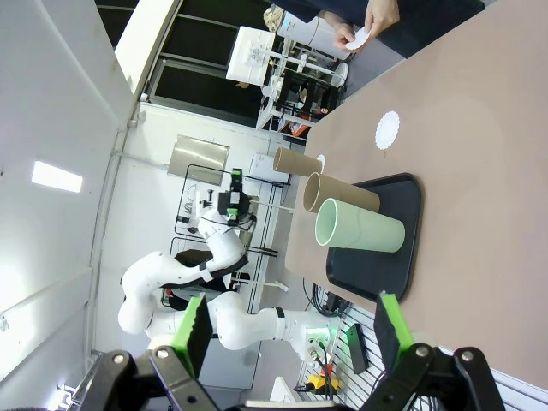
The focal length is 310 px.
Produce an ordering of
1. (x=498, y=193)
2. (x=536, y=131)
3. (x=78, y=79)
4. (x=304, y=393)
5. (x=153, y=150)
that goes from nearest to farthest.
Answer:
(x=536, y=131)
(x=498, y=193)
(x=304, y=393)
(x=78, y=79)
(x=153, y=150)

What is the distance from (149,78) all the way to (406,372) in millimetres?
5204

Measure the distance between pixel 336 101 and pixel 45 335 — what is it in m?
3.909

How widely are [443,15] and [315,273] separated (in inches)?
32.71

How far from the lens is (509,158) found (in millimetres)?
349

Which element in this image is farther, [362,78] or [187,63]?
[187,63]

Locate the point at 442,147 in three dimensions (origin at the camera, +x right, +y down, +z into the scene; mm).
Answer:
(305, -118, 499)

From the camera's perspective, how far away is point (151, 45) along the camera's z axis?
3.835 m

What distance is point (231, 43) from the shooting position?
184.55 inches

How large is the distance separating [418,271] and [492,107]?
31.3cm

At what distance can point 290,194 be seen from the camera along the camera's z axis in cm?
436.9

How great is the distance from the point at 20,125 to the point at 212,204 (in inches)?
74.58

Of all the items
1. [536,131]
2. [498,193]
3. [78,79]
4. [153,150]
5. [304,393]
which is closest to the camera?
[536,131]

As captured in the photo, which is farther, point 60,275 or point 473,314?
point 60,275

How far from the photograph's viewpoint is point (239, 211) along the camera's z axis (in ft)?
2.654

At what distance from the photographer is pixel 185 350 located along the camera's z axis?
3.86 inches

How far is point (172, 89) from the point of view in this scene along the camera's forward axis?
443.3 centimetres

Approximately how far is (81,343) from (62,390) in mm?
969

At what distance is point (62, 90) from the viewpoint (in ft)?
6.736

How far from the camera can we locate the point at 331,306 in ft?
3.324

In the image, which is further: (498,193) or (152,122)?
(152,122)

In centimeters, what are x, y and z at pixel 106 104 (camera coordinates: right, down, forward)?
(-198.7, -127.5, 310.9)

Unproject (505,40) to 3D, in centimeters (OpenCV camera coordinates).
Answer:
(38.3, -28.5, 34.9)
